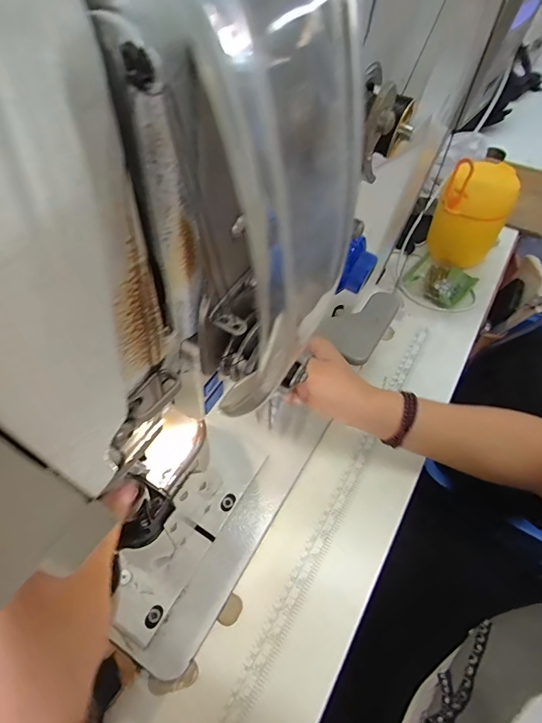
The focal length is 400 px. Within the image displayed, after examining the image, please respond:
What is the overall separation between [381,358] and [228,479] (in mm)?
245

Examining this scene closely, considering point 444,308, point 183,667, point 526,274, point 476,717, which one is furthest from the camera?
point 526,274

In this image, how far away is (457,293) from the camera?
56.0cm

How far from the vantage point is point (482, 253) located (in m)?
0.559

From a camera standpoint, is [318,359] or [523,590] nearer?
[318,359]

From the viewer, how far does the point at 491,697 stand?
0.244 m

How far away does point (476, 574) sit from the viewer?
0.493 m

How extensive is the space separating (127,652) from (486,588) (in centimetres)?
40.1

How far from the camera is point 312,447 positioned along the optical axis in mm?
442

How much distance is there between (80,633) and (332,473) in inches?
11.68

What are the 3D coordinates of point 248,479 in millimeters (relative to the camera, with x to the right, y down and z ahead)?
(-24, 124, 424)

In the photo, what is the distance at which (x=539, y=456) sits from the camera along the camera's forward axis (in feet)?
1.205

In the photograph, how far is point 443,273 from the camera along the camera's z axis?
57.9 cm

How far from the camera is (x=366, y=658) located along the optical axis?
0.448 meters

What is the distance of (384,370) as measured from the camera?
0.509 meters

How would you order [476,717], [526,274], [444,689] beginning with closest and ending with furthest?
[476,717]
[444,689]
[526,274]

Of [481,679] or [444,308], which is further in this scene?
[444,308]

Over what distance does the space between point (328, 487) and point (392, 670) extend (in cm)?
21.8

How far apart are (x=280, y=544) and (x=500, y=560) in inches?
12.41

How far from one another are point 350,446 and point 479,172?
1.217 ft

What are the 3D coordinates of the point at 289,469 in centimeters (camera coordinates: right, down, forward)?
(2.0, 11.5, 43.2)

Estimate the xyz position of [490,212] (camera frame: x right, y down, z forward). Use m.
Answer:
(0.290, -0.197, 0.534)

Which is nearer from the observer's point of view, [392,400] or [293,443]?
[392,400]
